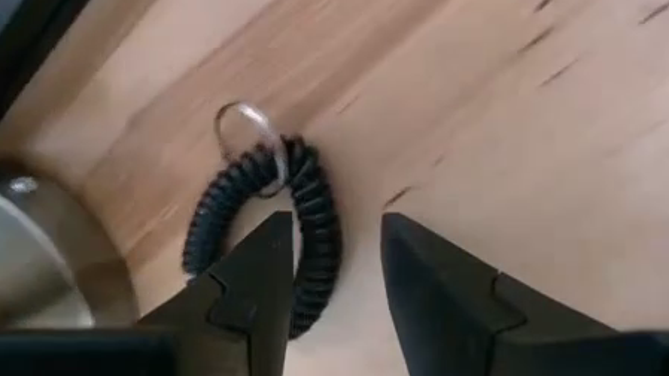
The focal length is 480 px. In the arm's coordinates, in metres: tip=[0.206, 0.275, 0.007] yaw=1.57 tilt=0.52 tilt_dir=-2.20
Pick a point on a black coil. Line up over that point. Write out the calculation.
Black coil: pixel (325, 200)
Where the gripper would land: (343, 235)
Offset right in the picture ≈ -0.004 m
Offset up in the picture ≈ 0.008 m
Picture right, in the arm's axes = (cos(yaw), sin(yaw)) = (cos(1.57), sin(1.57)) = (0.001, 1.000)
Picture up, in the arm's axes = (-sin(yaw), cos(yaw)) = (-1.000, 0.001)
Move = offset right × picture right + offset up × picture up = -0.004 × (0.001, 1.000) + 0.008 × (-1.000, 0.001) = (-0.008, -0.004) m
Goal = tip + move = (0.206, 0.275) + (-0.008, -0.004) = (0.198, 0.271) m
Distance to move = √((-0.008)² + (-0.004)²) = 0.009 m
Lined up before the move (within 0.02 m)? 0.009 < 0.02, so yes
